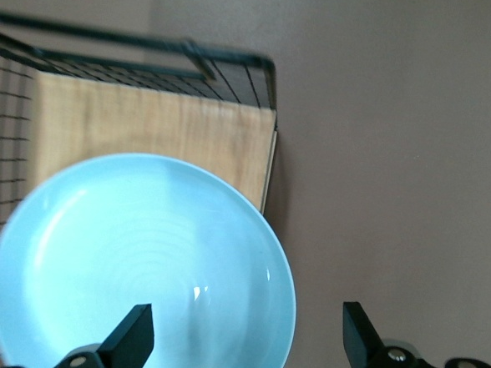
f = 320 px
Prompt: Camera distance of the plate @ (141, 257) (inches)?
Response: About 8 inches

Prompt: What planar move lines the claw up with the plate @ (141, 257), no forward motion (inches)?
Response: Left by 3 inches; up by 0 inches

